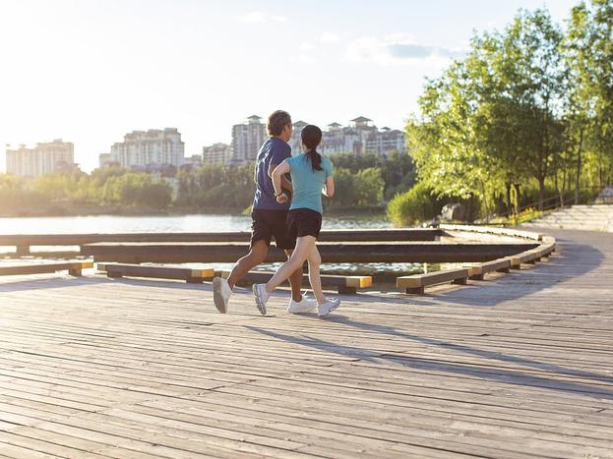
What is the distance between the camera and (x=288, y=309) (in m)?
7.47

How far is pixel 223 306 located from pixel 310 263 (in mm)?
860

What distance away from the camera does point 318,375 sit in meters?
4.54

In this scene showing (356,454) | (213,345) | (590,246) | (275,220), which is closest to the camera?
(356,454)

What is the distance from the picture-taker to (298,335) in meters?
6.08

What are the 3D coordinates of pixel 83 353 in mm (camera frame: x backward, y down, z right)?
(-5447, 822, -1481)

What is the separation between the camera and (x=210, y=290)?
31.5 ft

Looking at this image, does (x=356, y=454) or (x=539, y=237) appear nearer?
(x=356, y=454)

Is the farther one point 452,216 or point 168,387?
point 452,216

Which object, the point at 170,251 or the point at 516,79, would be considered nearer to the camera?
the point at 170,251

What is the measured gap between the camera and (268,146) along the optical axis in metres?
7.23

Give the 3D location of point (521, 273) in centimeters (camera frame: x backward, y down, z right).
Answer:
(-1114, 60, 291)

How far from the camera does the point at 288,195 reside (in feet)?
23.5

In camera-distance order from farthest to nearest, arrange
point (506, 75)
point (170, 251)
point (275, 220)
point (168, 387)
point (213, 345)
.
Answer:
point (506, 75)
point (170, 251)
point (275, 220)
point (213, 345)
point (168, 387)

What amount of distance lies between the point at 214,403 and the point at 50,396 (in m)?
0.86

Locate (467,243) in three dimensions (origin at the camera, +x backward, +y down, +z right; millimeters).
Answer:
(-20273, 340, 3980)

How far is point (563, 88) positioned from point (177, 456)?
126 feet

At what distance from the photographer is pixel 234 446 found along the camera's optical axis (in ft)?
10.4

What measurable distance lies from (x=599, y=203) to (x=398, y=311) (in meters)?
28.2

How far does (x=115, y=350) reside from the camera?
218 inches

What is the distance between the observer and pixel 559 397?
12.9 ft

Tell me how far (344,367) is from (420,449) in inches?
67.5

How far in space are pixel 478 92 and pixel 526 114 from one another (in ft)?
9.04
